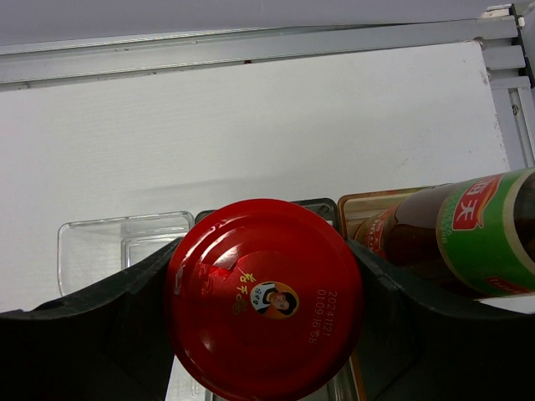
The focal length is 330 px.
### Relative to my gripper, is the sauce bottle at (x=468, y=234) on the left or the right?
Right

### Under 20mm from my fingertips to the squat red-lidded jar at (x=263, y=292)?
No

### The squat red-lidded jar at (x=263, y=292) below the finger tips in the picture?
Yes

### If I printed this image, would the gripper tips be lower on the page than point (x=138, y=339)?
No

